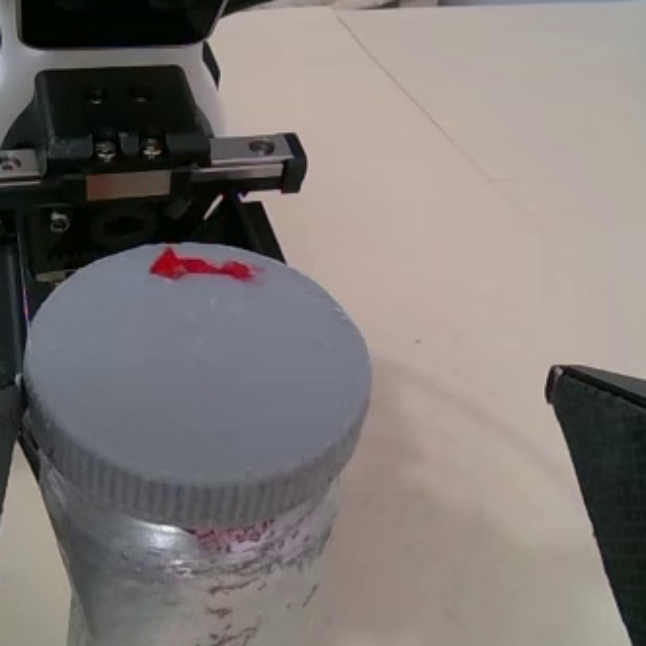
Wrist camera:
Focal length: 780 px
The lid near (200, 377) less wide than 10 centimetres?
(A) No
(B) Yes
B
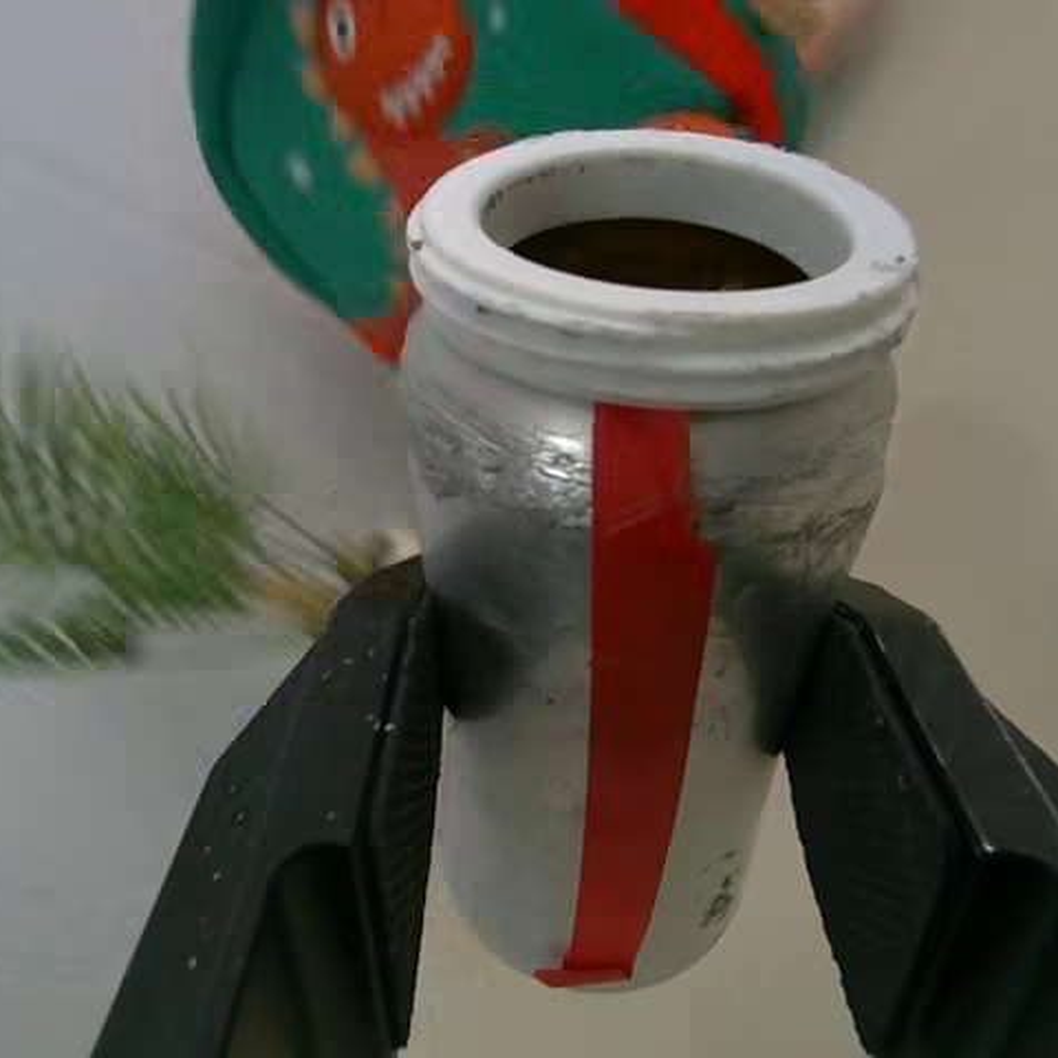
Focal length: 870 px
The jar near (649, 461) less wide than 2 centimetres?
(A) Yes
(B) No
B
